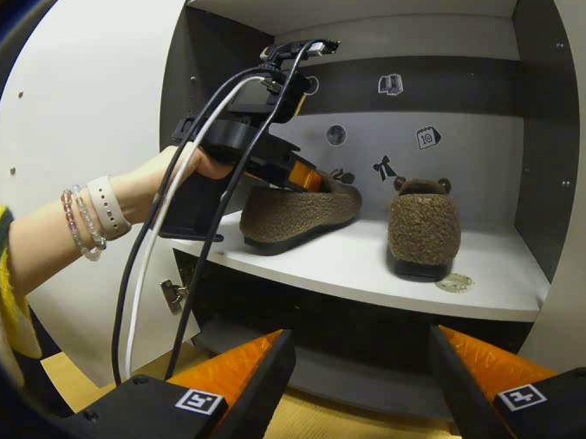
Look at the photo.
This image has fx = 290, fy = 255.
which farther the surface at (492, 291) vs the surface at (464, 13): surface at (464, 13)
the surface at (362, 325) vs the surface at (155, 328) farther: surface at (362, 325)
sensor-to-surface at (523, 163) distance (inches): 12.2
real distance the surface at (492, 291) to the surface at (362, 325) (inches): 11.4
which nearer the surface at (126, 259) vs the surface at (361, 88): surface at (126, 259)
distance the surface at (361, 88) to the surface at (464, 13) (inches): 10.6
